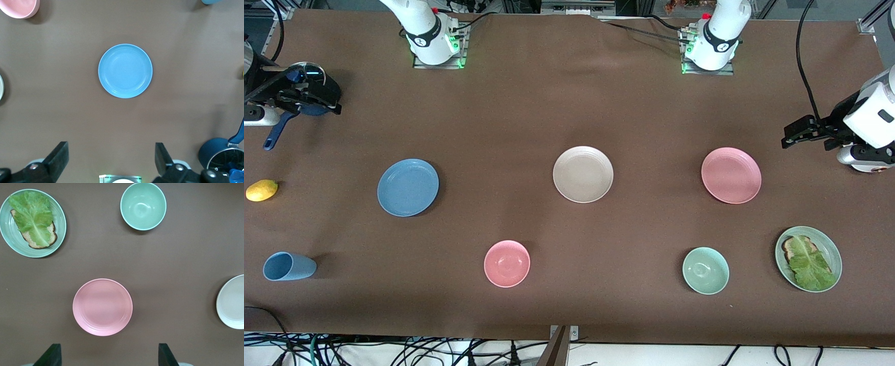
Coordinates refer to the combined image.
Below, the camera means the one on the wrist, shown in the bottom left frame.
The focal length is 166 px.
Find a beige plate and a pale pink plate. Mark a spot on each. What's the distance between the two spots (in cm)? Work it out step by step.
Beige plate: at (237, 301), depth ≈ 58.5 cm
Pale pink plate: at (102, 306), depth ≈ 57.3 cm
Difference in the image plane ≈ 48.1 cm
Depth difference = 58.5 - 57.3 = 1.2 cm
Total distance = √(difference in the image plane² + depth difference²) = √(48.1² + 1.2²) = 48.1 cm
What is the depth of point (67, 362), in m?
0.601
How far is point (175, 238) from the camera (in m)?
0.547
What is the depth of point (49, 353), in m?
0.129
